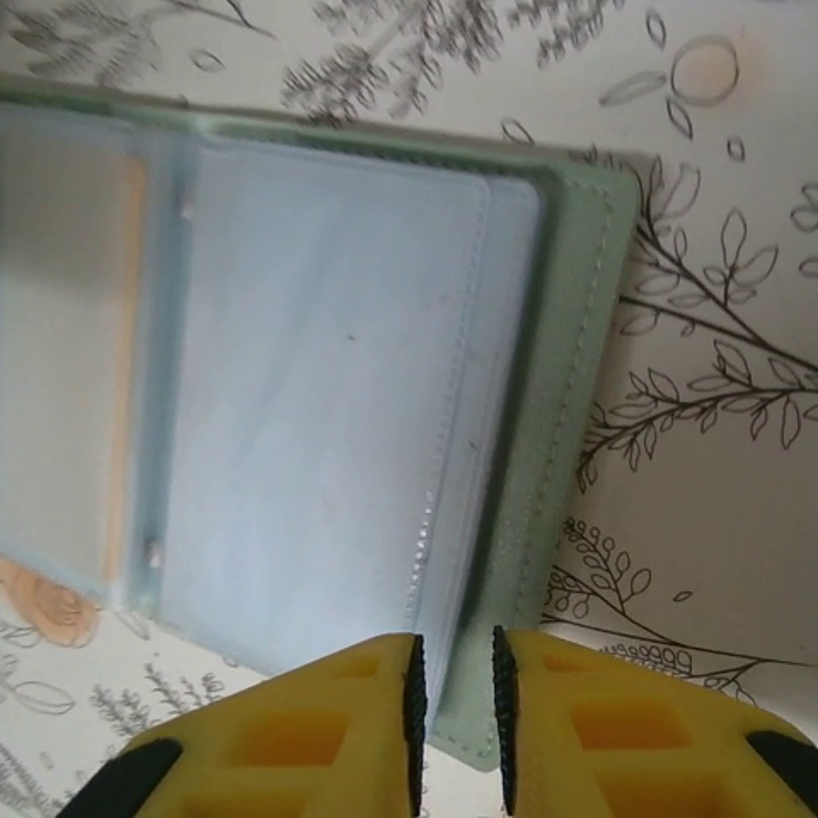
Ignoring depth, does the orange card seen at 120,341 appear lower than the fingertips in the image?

no

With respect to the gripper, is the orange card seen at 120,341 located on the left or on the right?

left

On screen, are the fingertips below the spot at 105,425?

yes

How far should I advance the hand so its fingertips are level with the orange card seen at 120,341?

2.3 in

